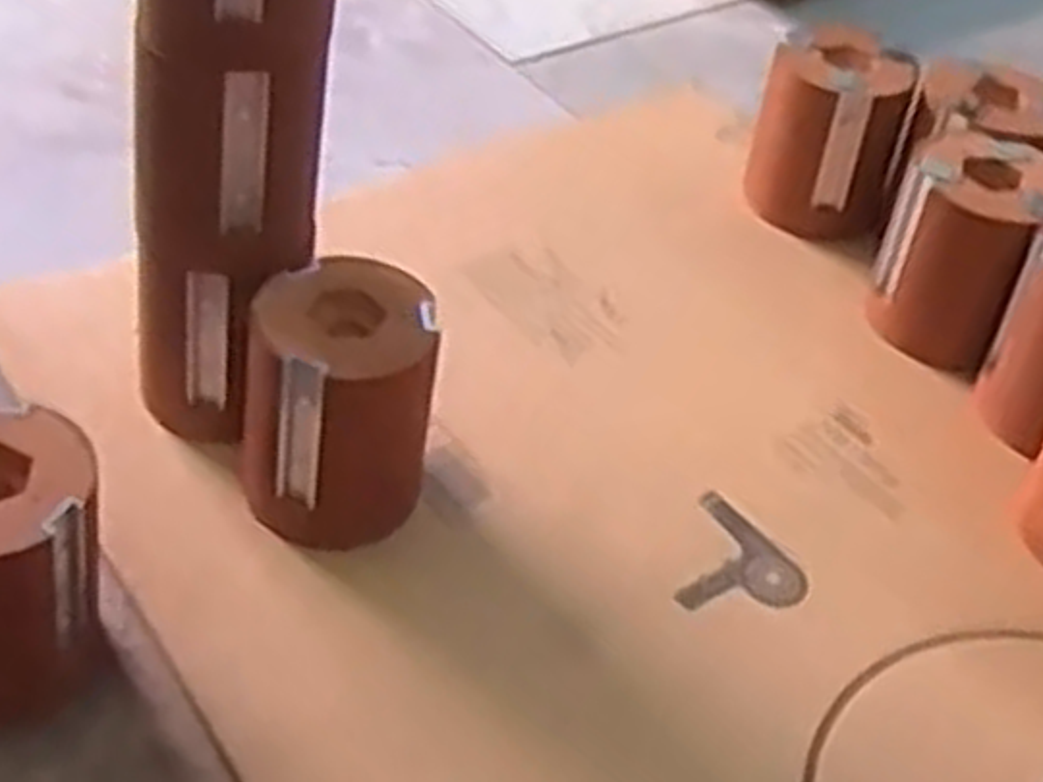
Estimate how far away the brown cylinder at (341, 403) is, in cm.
61.5
